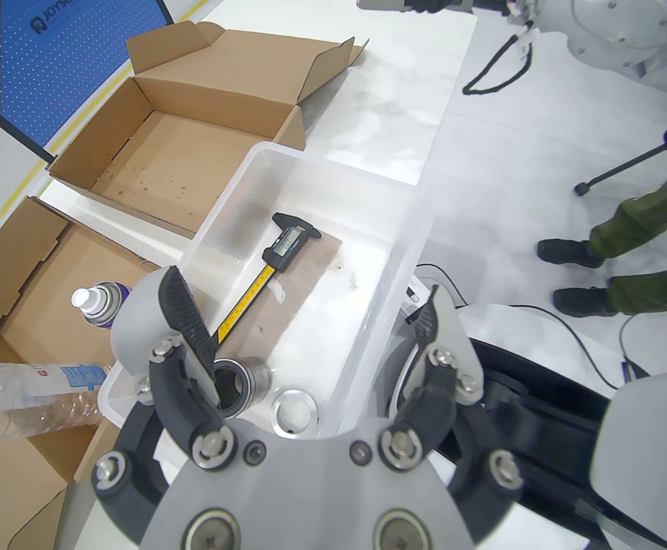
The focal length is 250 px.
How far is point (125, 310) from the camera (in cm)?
9.1
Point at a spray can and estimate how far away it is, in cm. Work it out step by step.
Pixel: (97, 304)
Endpoints: (86, 321), (108, 281)
Apparent span = sqrt((108 - 86)**2 + (321 - 281)**2) = 46 px
Physical span ~ 4.0 cm
Distance = focal length * physical span / apparent span = 250 * 4.0 / 46 = 21.7 cm
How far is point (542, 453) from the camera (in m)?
0.536
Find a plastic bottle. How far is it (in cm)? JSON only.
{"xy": [47, 391], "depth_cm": 20.1}
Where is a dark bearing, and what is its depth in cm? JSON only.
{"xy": [246, 378], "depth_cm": 21.4}
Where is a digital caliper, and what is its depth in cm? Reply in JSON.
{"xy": [283, 245], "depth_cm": 31.5}
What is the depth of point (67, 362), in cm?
30.6
